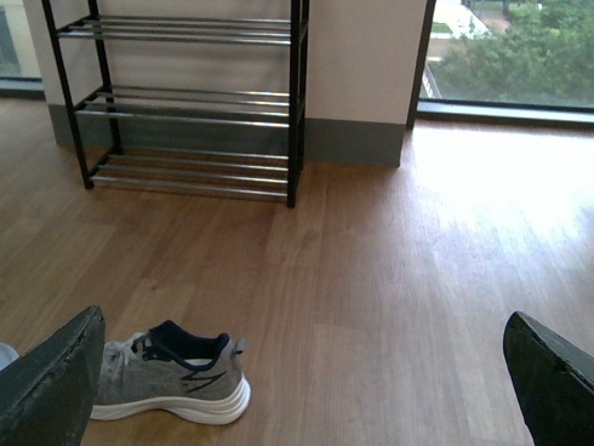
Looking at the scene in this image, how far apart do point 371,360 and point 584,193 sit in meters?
0.809

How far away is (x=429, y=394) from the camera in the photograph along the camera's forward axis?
0.701m

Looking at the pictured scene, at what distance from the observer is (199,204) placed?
1.077m

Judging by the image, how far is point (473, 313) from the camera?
0.840 m

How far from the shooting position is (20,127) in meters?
1.352

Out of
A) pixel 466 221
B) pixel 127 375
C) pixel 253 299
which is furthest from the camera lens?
pixel 466 221

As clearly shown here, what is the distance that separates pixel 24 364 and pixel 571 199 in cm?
132.2

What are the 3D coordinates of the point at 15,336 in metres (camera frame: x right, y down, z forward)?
(-0.448, 0.181, 0.738)

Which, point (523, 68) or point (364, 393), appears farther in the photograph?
point (523, 68)

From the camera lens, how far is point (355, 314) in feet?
2.701

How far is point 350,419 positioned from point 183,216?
56.7cm

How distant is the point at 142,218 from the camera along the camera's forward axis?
1.019 m

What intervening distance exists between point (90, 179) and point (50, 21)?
1.166 ft

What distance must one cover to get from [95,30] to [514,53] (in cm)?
127.5

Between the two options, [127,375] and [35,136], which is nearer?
[127,375]

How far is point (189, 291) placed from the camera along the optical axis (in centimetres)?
84.5

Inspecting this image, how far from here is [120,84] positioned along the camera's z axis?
1.229 m

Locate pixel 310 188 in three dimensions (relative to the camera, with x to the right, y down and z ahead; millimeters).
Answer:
(32, -83, 1168)

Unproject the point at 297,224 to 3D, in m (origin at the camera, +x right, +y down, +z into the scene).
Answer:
(0.000, 0.004, 1.035)

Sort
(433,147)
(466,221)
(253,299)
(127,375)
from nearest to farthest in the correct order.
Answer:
(127,375), (253,299), (466,221), (433,147)

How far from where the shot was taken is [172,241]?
0.960m

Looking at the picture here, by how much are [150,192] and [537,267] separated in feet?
2.737
